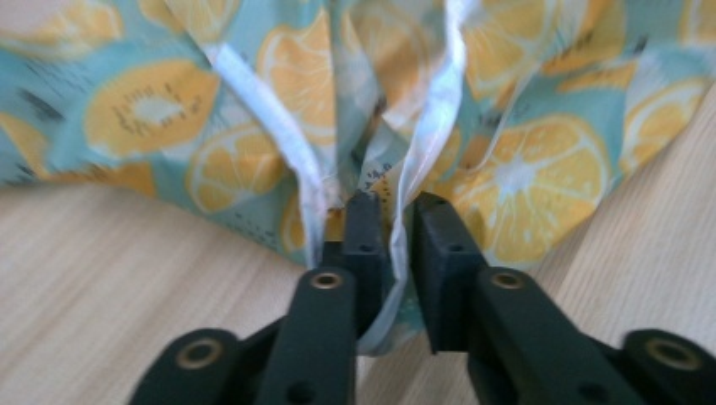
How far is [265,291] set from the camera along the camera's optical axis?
0.126 meters

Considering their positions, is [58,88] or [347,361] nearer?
[347,361]

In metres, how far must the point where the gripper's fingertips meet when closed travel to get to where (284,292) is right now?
0.041

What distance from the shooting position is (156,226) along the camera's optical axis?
14.2 centimetres

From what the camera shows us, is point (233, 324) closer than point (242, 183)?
No

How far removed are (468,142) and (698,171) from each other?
9.6 centimetres

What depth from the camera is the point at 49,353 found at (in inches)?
4.85

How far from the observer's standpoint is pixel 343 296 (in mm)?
65

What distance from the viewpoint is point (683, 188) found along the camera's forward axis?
0.129 meters

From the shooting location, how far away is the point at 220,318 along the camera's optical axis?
0.405ft

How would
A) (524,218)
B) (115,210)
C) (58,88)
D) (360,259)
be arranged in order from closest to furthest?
(360,259)
(524,218)
(58,88)
(115,210)

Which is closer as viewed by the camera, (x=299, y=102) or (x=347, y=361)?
(x=347, y=361)

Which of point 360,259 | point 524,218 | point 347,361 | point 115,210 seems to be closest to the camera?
point 347,361

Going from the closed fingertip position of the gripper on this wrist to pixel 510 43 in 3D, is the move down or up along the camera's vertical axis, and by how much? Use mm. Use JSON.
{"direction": "up", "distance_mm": 64}

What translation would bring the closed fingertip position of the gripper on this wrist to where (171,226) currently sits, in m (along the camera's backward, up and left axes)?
(-0.028, -0.002, 0.082)

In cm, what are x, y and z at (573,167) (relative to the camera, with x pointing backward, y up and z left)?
(-10.0, 1.0, -5.9)

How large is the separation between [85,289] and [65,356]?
23 millimetres

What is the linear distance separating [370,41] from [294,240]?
0.235 feet

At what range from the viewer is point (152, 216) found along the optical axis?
14.4cm

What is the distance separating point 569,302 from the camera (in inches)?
4.56

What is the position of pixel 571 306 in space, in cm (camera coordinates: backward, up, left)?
(-11.5, -3.3, -6.7)

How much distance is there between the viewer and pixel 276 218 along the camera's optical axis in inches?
3.99

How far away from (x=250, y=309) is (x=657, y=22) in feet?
0.542

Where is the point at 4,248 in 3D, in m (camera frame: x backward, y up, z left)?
(-0.143, -0.018, 0.139)

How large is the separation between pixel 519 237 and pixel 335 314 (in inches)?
2.26

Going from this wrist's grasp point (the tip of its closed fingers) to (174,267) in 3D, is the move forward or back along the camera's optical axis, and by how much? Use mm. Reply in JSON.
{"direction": "forward", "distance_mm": 20}

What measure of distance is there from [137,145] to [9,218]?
0.295 ft
